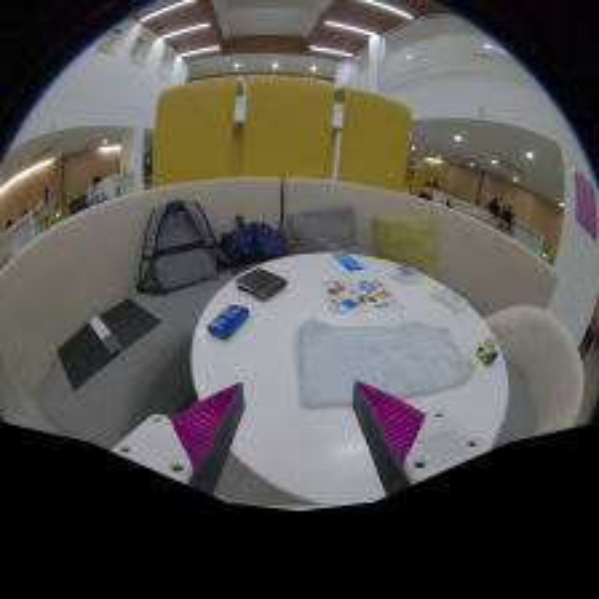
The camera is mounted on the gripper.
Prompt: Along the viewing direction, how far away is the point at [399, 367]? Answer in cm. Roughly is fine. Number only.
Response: 41

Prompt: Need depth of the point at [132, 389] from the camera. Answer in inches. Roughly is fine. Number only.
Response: 22

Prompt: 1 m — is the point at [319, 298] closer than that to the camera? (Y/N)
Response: Y

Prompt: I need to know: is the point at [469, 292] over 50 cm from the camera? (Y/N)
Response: Y

